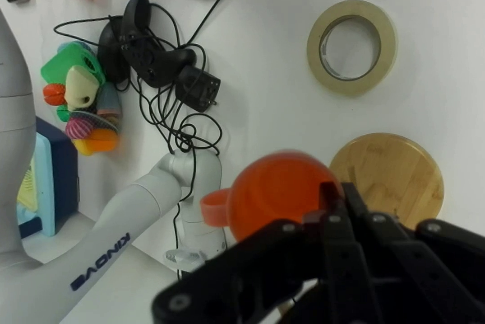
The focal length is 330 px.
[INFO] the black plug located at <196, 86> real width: 6.7 centimetres
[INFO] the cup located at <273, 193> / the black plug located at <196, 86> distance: 38.7 centimetres
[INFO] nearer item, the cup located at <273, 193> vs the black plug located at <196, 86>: the cup
